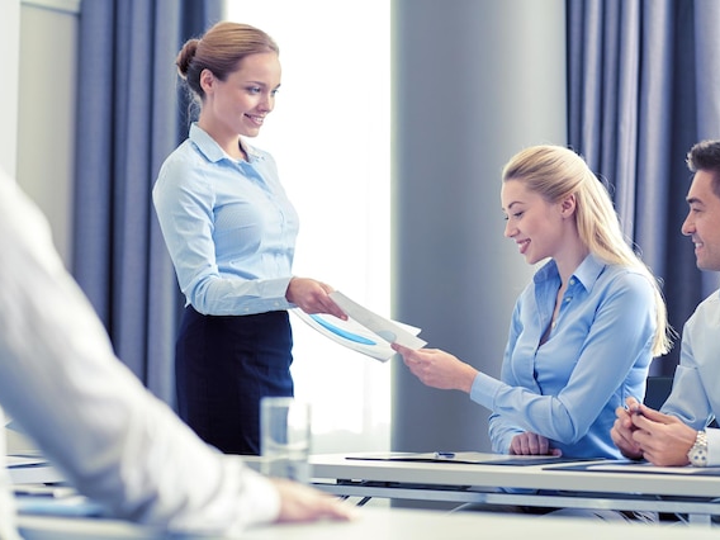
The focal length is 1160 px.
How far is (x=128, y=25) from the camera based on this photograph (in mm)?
5126

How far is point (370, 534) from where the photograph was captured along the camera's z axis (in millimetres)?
1104

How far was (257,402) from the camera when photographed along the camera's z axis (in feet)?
9.07

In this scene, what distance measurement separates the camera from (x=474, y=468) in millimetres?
2170

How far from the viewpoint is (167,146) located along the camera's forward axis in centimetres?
496

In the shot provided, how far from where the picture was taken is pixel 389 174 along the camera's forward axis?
4.26 meters

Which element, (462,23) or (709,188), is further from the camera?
(462,23)

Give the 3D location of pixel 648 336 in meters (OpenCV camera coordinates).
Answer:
(0.68, 0.16, 2.72)

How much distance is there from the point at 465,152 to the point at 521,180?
0.85m

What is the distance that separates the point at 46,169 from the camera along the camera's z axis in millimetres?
5138

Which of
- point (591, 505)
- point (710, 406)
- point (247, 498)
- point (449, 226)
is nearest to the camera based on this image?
point (247, 498)

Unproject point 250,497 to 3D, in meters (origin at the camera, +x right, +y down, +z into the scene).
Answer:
(-0.10, 0.20, 1.03)

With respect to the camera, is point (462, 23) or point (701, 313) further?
point (462, 23)

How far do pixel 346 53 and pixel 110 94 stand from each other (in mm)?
1200

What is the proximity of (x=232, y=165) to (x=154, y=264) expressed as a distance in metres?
2.05

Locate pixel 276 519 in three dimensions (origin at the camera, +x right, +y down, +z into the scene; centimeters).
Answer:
(-8, 23, 109)

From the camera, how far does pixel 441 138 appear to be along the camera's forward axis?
382 cm

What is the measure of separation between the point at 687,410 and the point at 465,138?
144cm

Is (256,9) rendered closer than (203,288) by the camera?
No

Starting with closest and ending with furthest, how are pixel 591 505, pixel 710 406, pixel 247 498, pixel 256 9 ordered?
pixel 247 498 < pixel 591 505 < pixel 710 406 < pixel 256 9

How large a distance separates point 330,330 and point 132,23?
277 cm

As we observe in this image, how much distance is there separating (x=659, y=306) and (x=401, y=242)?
1.22m

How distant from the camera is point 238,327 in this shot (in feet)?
9.13
